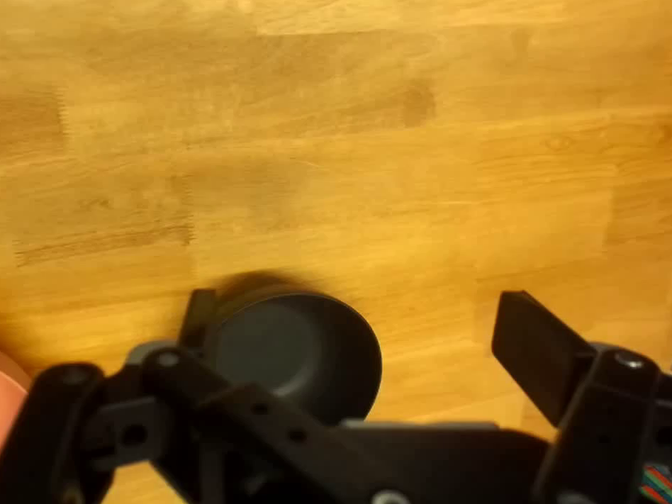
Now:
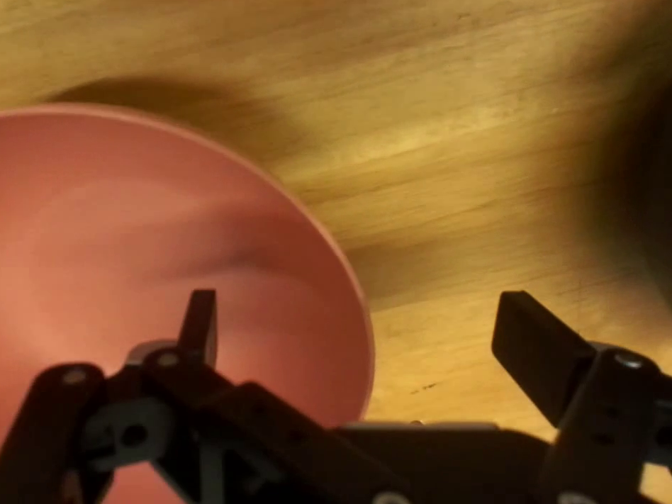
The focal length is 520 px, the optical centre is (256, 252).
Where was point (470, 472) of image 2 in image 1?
on the gripper
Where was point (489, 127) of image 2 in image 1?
[132, 341]
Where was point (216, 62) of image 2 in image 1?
[6, 309]
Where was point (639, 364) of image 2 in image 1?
on the gripper
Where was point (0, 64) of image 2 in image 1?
out of view
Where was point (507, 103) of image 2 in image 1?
[139, 333]
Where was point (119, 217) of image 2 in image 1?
out of view
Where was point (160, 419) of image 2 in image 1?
on the gripper
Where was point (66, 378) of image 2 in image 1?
on the gripper
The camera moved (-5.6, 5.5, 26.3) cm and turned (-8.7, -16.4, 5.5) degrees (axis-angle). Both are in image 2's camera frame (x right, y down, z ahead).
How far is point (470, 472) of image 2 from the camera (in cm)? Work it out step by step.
Same point in image 1: it moves with the camera, so can't triangulate
Depth ≈ 8.5 cm
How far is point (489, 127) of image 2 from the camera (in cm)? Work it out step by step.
Same point in image 1: (132, 341)
Lens distortion: small
With the camera's turn undone = (132, 341) rotated by (8.7, 16.4, -5.5) degrees = (289, 264)
Shift in x = 289 - 489 = -200 px
Pixels from centre = 289 - 256 = 33 px
Depth = (focal length · move right - pixels from centre · move ahead) / shift = (520 · (-5.6) - 33 · 26.3) / (-200) = (-2912 - 867.9) / (-200) = -3779.9 / (-200) = 18.9 cm
